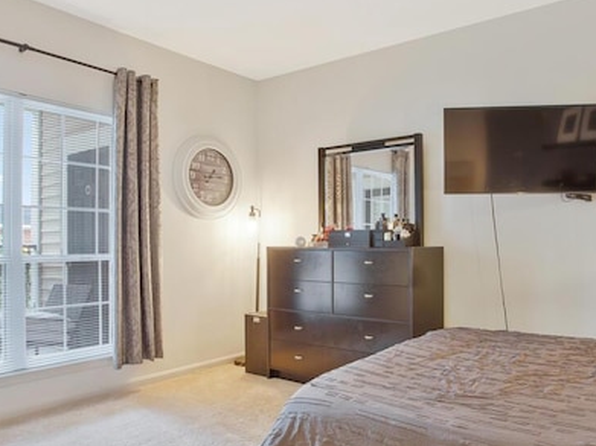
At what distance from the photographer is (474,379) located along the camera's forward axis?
1.77 m

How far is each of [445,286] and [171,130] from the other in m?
2.66

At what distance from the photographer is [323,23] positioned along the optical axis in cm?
367

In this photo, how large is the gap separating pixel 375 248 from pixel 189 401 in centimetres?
176

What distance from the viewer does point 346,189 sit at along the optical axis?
4206 millimetres

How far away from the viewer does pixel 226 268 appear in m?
4.64

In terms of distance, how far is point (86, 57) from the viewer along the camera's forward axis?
12.4 feet

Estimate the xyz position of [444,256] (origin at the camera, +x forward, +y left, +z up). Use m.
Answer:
(3.66, -1.16, -0.27)

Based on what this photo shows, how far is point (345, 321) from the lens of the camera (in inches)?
143

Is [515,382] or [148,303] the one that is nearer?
[515,382]

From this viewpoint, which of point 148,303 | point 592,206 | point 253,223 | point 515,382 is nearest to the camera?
point 515,382

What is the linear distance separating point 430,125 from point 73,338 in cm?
320

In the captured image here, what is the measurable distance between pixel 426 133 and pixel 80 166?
8.79 ft

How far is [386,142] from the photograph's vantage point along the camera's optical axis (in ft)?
13.0

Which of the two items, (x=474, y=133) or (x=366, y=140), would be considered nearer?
(x=474, y=133)

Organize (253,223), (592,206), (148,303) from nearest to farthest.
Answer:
(592,206) < (148,303) < (253,223)

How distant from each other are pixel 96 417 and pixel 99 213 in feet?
5.03

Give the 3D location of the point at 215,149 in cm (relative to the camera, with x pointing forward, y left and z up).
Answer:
(458, 75, 67)

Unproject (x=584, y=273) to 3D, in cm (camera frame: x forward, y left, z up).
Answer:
(302, -191, -33)

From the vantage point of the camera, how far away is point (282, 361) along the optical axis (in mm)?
3975

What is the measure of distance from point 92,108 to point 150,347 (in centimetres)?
188

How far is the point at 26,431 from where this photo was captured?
2.97 meters

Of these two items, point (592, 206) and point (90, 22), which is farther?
point (90, 22)
